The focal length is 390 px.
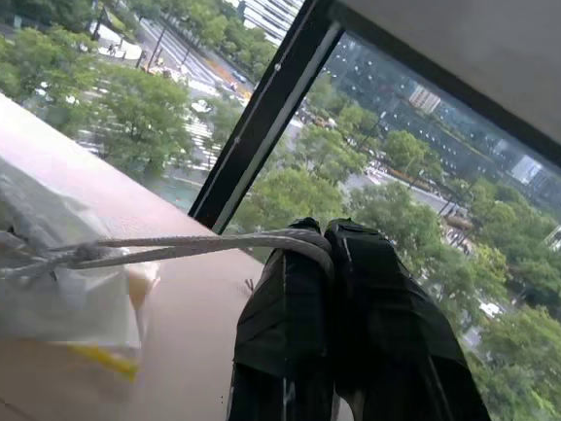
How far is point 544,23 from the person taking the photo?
2.148ft

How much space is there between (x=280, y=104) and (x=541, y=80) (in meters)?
0.479

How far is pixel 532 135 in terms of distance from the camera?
28.29 inches

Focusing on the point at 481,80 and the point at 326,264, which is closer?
the point at 326,264

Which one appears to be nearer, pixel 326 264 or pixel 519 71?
pixel 326 264

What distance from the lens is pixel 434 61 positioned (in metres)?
0.706

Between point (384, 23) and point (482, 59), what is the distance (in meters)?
0.189

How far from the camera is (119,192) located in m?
0.605

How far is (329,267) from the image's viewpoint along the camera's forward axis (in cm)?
7.5

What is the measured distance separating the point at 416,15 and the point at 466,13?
8.5 cm

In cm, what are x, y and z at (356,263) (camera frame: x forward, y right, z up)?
(7.2, 1.4, -1.0)

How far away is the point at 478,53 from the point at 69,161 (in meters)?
0.723

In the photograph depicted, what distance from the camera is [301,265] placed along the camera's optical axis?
0.242ft

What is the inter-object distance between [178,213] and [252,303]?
2.046 ft

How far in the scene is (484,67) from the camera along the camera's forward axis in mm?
692

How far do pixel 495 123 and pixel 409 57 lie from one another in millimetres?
222

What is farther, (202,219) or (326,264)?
(202,219)

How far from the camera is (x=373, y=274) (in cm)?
6.9

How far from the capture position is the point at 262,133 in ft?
2.668

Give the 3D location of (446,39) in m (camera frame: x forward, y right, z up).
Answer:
(0.686, 0.299, 0.309)

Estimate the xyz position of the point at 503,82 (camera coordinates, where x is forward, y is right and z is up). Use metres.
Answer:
(0.694, 0.405, 0.234)
